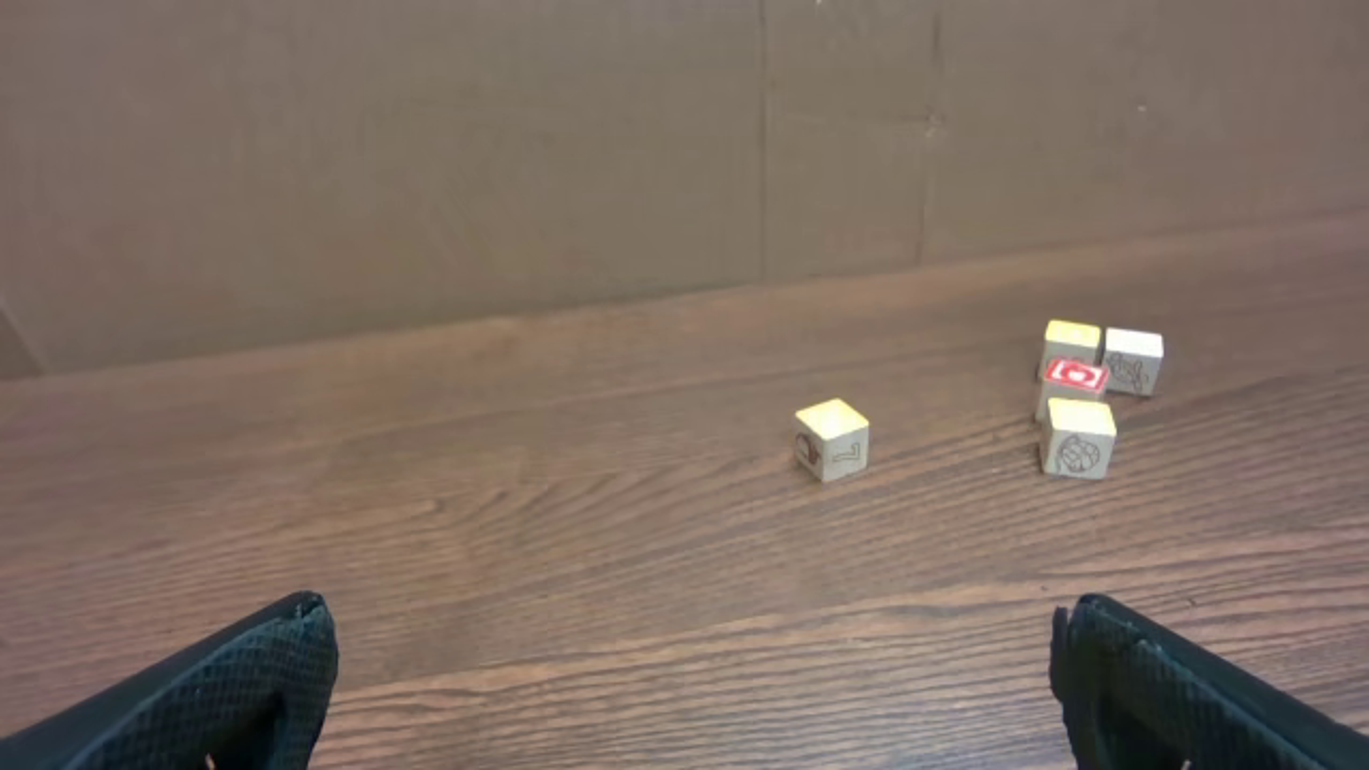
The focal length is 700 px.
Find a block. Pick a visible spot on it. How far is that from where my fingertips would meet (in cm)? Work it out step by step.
Where the fingertips would meet: pixel (680, 633), depth ≈ 9.5 cm
Block: pixel (828, 424), depth ≈ 37.7 cm
Ahead = object depth - fingertip depth = 37.7 - 9.5 = 28.2 cm
Right of the fingertips ≈ 7.7 cm
Down from the fingertips ≈ -1.4 cm
Straight-line distance = sqrt(ahead^2 + right^2 + down^2) = sqrt(28.2^2 + 7.7^2 + (-1.4)^2) = 29.3 cm
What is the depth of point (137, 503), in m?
0.414
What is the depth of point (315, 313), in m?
0.605
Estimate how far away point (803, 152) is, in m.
0.585
